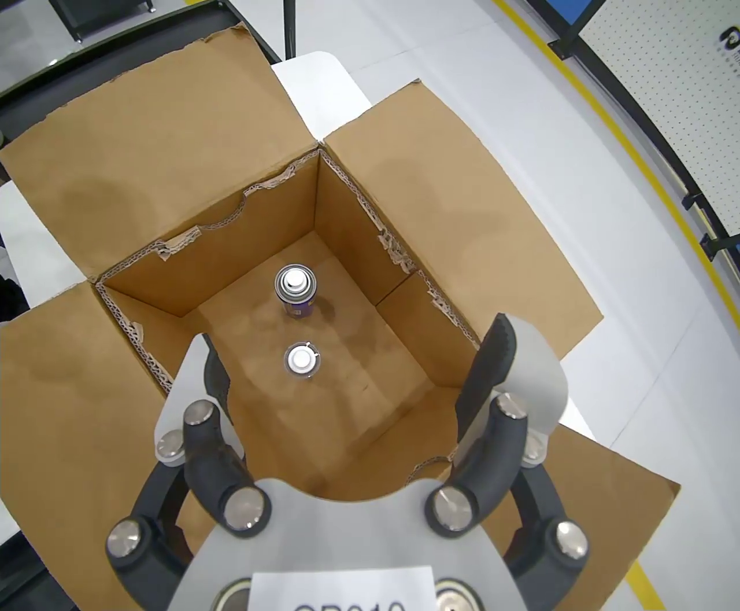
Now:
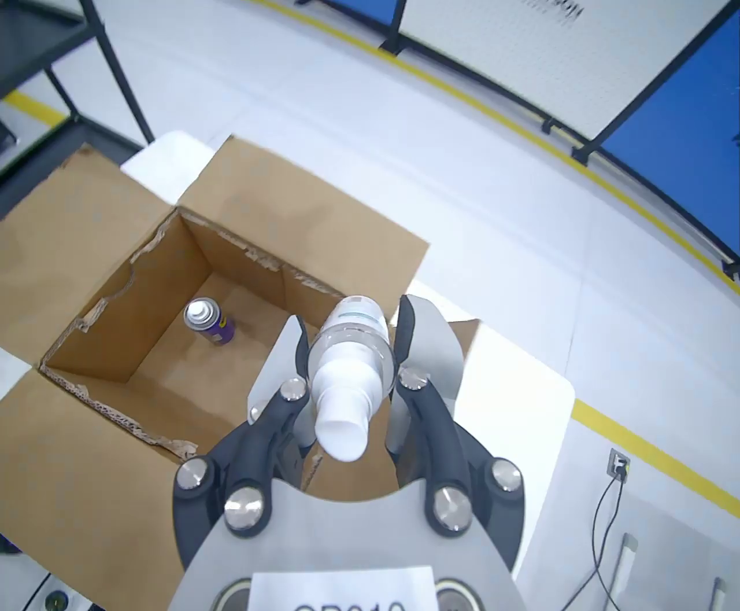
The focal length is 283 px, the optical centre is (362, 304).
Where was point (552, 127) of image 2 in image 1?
[694, 204]
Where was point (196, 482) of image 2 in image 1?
on the gripper
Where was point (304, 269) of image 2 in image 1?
[444, 287]
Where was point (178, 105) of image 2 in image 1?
[321, 28]
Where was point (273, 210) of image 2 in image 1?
[435, 197]
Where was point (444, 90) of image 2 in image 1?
[598, 116]
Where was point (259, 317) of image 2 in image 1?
[343, 302]
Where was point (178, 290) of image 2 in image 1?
[273, 239]
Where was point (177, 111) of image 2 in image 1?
[317, 35]
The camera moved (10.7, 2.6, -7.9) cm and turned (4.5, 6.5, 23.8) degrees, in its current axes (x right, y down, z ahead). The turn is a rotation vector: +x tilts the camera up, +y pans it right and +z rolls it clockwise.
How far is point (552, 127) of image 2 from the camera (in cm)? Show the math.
In image 1: (694, 204)
Lens distortion: too large to triangulate
Depth by eye ~ 182.8 cm
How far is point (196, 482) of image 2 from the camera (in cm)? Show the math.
In image 1: it moves with the camera, so can't triangulate
Depth by eye ~ 6.8 cm
